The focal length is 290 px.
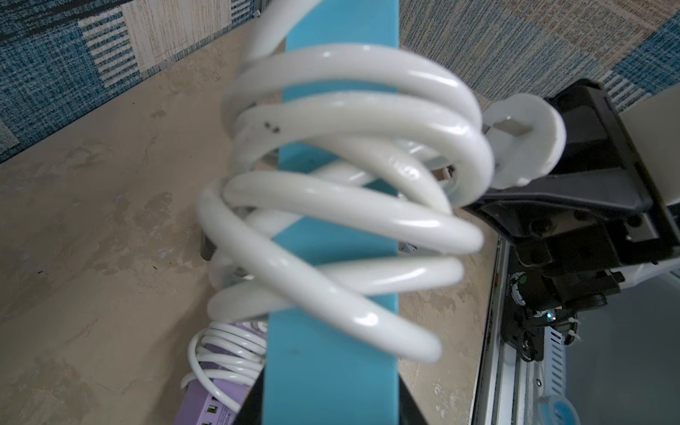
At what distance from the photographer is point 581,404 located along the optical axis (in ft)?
1.515

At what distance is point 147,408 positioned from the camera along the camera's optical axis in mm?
298

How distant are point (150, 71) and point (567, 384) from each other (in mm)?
850

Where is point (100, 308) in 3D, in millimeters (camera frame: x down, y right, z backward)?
(102, -275, -322)

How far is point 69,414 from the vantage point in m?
0.277

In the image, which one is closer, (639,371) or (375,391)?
(375,391)

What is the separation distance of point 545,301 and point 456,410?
21.8 cm

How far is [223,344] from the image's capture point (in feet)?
0.920

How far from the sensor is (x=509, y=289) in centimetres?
51.6

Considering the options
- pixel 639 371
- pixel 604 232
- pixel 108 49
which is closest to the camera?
pixel 604 232

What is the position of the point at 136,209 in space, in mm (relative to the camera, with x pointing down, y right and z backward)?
(-4, -278, -383)

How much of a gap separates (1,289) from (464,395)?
22.66 inches

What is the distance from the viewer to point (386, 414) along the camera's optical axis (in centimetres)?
6.8

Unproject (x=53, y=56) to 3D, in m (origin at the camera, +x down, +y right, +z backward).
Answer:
(-0.195, -0.384, -0.368)

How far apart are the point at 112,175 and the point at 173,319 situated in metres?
0.212

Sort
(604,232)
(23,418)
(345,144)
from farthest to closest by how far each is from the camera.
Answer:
(23,418) → (604,232) → (345,144)

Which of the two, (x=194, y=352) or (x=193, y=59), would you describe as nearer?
(x=194, y=352)

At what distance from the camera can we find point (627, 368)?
522 millimetres

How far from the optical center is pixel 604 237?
170 mm

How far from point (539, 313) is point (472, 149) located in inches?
22.01

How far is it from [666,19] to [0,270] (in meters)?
0.938

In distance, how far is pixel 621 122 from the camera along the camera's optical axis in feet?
0.553

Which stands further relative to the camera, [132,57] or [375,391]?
[132,57]
